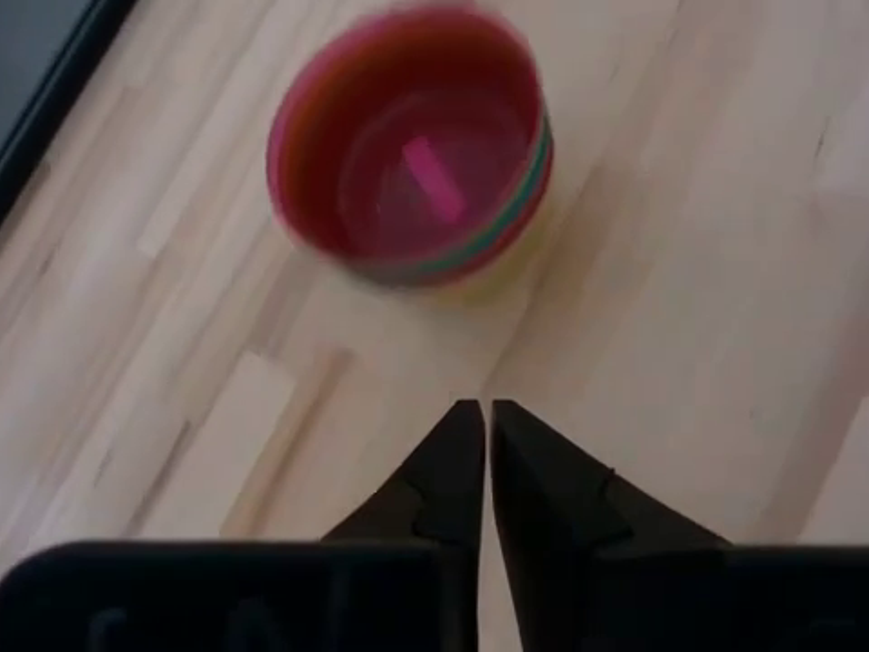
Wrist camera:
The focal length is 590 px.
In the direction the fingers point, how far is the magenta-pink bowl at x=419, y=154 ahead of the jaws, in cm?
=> 19.6 centimeters.
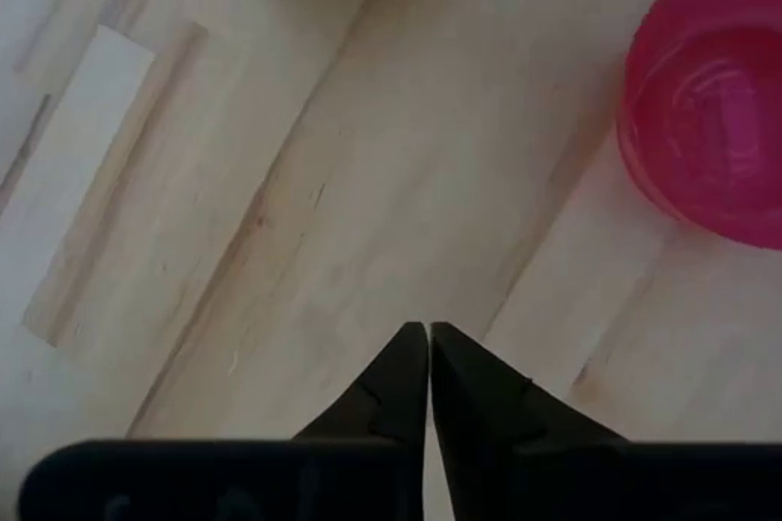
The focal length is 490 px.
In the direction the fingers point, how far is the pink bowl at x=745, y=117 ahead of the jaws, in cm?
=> 13.3 centimeters.
